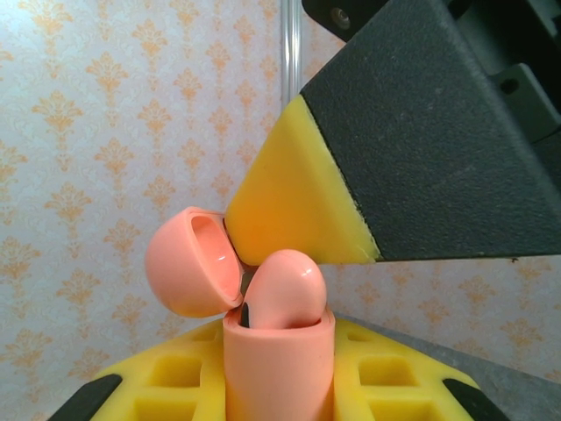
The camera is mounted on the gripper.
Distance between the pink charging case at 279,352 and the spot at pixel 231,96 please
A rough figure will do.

about 68 cm

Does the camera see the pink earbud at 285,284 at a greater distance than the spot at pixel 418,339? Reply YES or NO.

NO

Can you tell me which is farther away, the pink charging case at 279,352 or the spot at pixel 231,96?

the spot at pixel 231,96

